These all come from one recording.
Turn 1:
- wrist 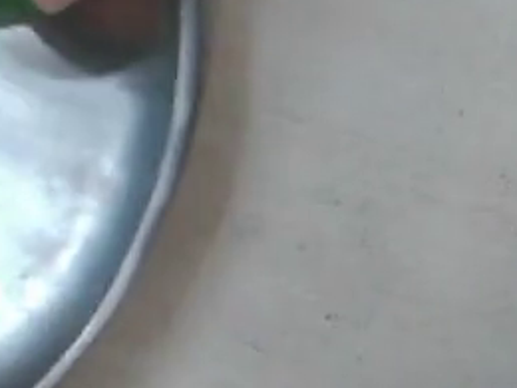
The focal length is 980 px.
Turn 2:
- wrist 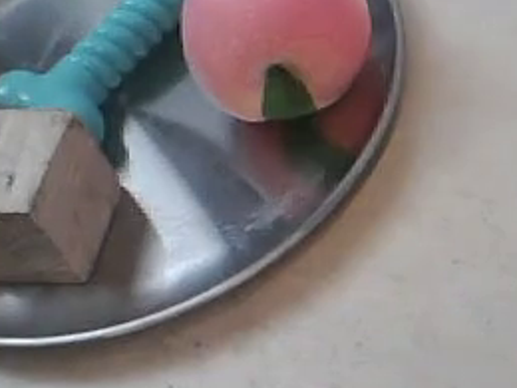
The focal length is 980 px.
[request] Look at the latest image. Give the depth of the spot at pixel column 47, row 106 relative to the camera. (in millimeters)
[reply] Approximately 418 mm.
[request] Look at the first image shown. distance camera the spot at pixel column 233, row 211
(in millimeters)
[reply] Approximately 263 mm.
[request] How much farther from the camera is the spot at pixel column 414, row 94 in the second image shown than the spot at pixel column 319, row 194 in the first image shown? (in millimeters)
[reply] 161 mm.
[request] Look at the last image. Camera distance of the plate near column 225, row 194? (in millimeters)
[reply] Approximately 411 mm.
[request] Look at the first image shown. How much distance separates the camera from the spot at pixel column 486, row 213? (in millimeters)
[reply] Approximately 242 mm.
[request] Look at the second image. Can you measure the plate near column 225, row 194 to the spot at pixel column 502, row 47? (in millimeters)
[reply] Approximately 135 mm.
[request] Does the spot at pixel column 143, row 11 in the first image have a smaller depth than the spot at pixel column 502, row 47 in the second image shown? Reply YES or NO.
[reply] YES.
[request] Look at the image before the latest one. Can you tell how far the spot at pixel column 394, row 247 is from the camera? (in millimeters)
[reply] Approximately 249 mm.
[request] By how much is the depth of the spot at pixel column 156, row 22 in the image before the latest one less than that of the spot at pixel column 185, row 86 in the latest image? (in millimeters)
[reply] 199 mm.
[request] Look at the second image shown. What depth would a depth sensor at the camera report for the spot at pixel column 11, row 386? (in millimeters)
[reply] Approximately 382 mm.
